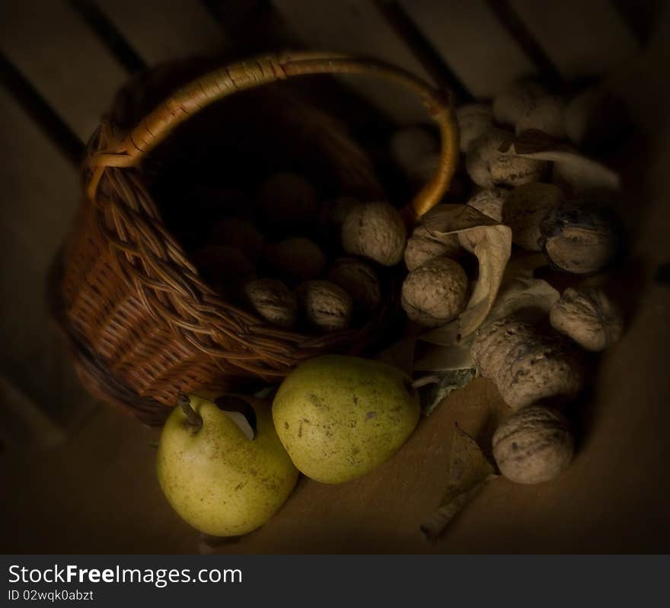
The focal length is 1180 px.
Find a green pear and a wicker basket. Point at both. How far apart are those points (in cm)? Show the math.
Green pear: at (344, 416), depth ≈ 55.1 cm
Wicker basket: at (154, 276), depth ≈ 56.4 cm
Gap in the image plane ≈ 11.1 cm
Depth gap = 56.4 - 55.1 = 1.3 cm
Distance = sqrt(gap in the image plane^2 + depth gap^2) = sqrt(11.1^2 + 1.3^2) = 11.2 cm
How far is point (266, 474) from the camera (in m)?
0.575
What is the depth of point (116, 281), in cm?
59.5
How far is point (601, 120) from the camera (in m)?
0.657
